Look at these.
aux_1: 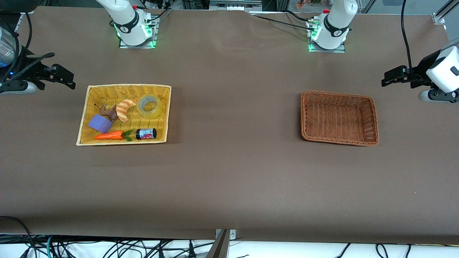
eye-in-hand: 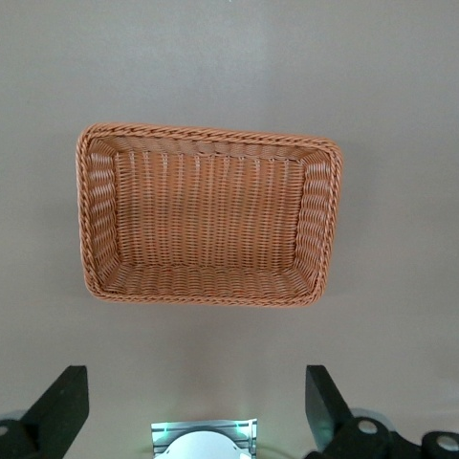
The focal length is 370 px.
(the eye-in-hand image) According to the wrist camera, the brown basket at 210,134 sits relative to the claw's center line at 160 mm up.
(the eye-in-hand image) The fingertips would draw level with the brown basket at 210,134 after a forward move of 318 mm.
